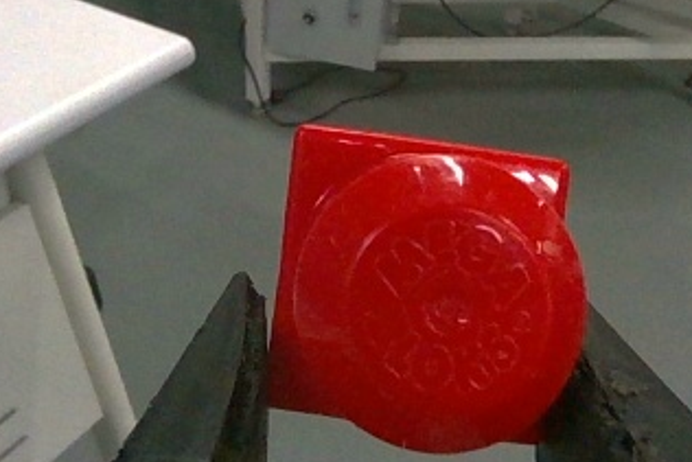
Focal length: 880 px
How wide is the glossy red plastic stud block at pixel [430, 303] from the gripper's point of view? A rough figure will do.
Just about 3 centimetres.
